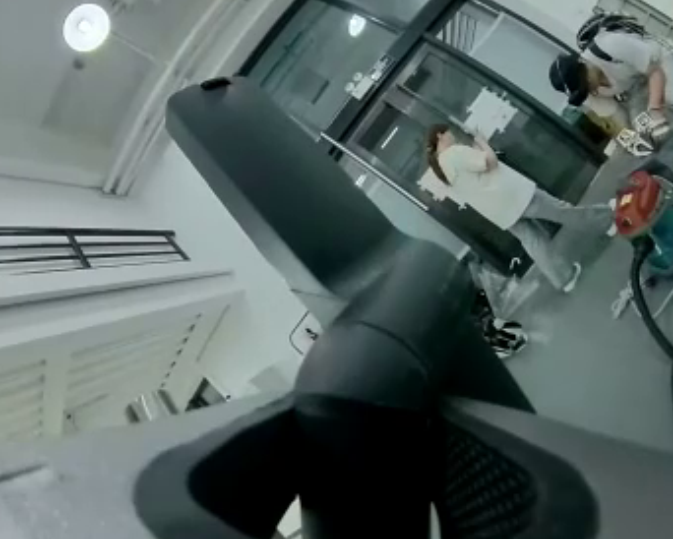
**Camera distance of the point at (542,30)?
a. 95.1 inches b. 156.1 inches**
a

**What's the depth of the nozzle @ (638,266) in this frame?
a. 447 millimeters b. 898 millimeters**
b

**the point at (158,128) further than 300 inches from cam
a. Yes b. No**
b

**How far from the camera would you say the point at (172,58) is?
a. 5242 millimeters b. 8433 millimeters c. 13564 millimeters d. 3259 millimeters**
d

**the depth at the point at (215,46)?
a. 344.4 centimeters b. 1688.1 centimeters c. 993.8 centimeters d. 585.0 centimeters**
a

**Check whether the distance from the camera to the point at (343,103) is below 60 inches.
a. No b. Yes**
a

